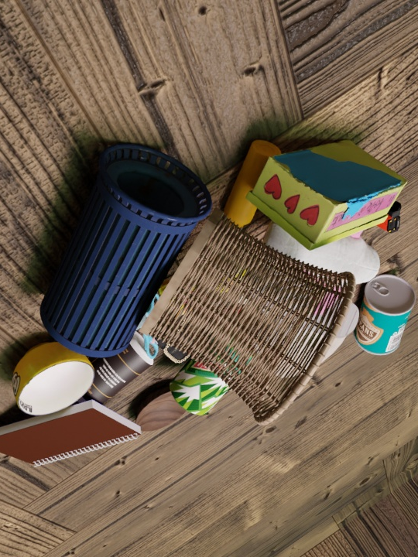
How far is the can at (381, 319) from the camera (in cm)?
144.8
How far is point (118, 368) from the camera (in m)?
1.063
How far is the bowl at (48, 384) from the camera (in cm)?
102.7
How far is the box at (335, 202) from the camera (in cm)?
97.3
